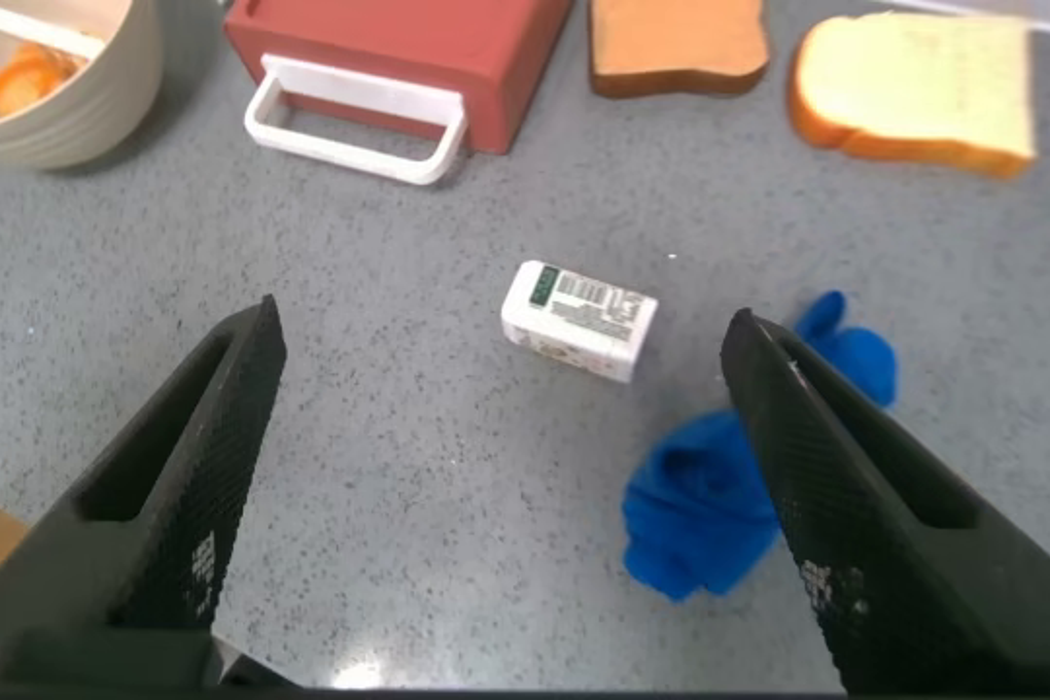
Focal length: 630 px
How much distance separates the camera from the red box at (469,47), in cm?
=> 37.8 cm.
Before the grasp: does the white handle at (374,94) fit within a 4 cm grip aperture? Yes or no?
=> No.
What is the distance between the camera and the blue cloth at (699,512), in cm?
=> 29.7 cm.
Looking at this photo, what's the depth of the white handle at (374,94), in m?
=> 0.425 m.
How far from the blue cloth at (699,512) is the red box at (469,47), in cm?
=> 29.1 cm.
